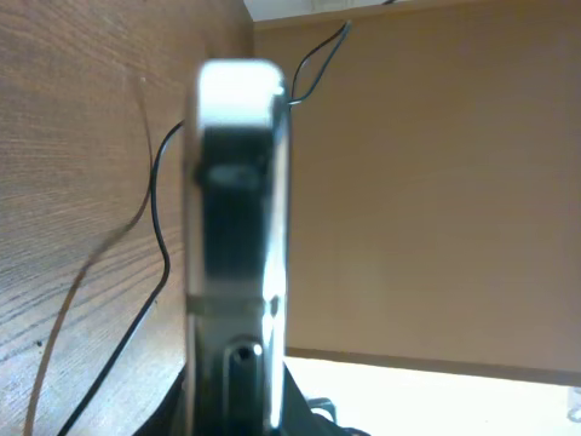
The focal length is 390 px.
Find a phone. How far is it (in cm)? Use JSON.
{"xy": [236, 143], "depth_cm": 5.5}
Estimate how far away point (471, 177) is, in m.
0.87
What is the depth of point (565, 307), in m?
0.87
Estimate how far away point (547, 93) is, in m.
0.83
